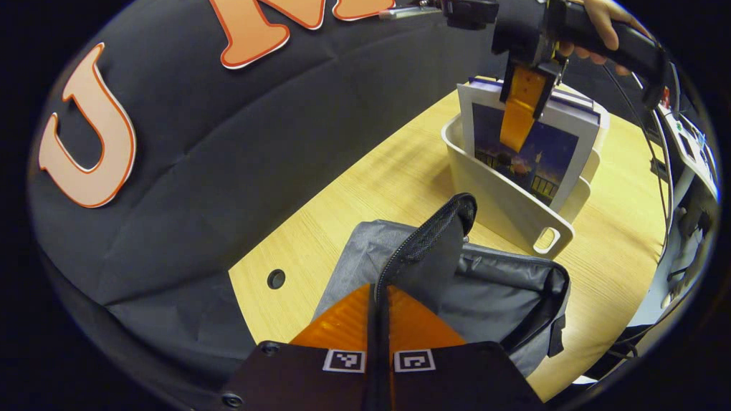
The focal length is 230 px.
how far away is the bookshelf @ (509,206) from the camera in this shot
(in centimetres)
approx. 28.5 cm
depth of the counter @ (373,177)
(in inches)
approx. 22.4 in
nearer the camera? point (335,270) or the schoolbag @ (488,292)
the schoolbag @ (488,292)
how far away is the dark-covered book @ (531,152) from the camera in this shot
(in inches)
approx. 8.5 in
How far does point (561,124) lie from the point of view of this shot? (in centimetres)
approx. 15.2 cm
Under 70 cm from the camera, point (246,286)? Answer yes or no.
yes
